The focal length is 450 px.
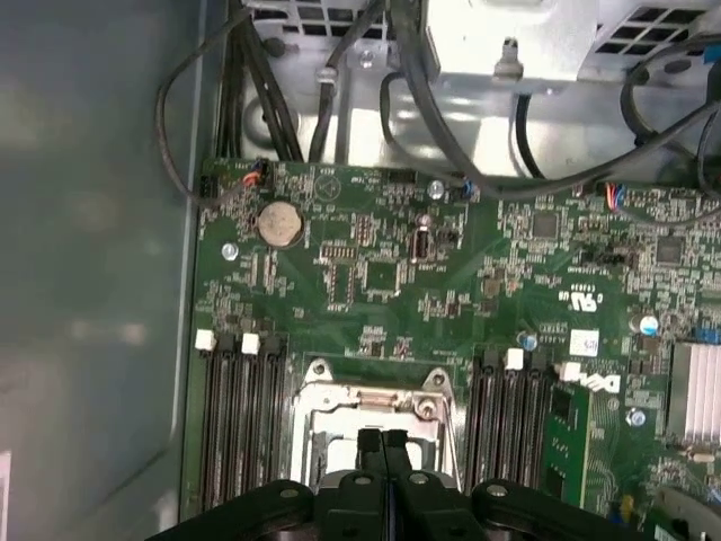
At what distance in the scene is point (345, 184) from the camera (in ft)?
0.688

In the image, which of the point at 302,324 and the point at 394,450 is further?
the point at 302,324

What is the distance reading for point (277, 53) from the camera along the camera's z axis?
22.5cm

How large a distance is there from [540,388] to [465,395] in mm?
33

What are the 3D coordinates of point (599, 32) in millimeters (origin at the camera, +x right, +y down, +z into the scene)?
(106, -106, 193)

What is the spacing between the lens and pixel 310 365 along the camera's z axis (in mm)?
210

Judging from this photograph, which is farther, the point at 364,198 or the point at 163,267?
the point at 364,198

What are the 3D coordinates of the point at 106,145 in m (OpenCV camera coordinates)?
(-0.081, -0.042, 0.142)

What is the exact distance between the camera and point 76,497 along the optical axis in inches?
5.46

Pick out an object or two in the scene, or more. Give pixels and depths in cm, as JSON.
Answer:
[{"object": "round coin battery", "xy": [279, 223], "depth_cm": 20.4}, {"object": "green motherboard", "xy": [383, 272], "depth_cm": 20.9}]

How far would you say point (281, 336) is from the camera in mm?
202

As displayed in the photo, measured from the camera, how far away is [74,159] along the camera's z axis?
127mm

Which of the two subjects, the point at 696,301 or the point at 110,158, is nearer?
the point at 110,158

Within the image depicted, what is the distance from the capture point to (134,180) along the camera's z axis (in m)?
0.160

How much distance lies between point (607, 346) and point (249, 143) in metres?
0.199

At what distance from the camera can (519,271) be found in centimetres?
20.7

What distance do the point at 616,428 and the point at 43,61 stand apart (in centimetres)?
25.5

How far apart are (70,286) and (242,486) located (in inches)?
5.06
